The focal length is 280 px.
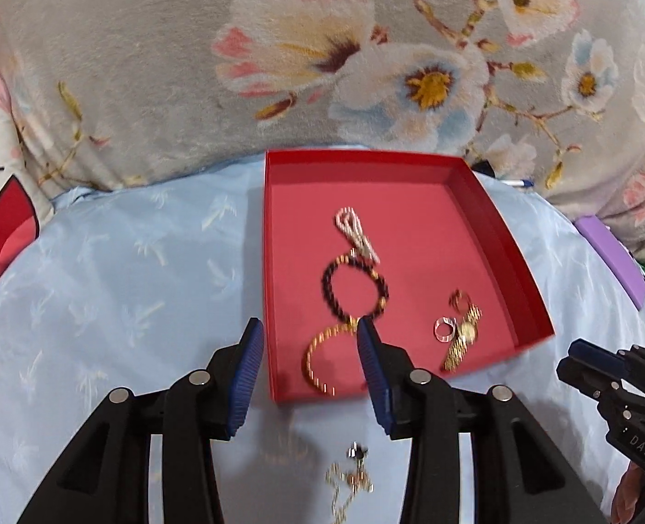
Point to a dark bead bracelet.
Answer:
(354,286)

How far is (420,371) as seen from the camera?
77mm

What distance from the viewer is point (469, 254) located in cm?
28.3

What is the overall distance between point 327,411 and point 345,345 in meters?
0.06

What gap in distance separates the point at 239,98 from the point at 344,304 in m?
0.26

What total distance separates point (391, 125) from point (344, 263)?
0.21 m

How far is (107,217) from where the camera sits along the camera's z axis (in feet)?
0.91

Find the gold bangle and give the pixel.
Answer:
(319, 360)

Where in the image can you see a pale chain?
(354, 234)

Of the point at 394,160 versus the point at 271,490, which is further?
the point at 394,160

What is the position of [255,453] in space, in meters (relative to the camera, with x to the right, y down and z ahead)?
(-0.044, 0.132, 0.157)

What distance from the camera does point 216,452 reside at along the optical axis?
0.15 meters

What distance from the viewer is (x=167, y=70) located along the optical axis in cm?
23.2

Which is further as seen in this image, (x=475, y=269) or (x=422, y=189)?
(x=422, y=189)

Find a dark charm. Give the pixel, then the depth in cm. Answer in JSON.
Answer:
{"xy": [358, 452], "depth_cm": 16.4}

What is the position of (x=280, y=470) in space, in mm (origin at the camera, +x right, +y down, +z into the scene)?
(-26, 142, 151)

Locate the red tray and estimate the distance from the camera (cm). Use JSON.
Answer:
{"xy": [511, 245], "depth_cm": 24.1}

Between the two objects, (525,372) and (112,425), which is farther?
(525,372)

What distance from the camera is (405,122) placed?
33.6 centimetres

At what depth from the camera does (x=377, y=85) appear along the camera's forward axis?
288 mm

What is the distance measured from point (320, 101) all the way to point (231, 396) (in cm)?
33.3

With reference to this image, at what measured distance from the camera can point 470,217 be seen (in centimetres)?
30.6
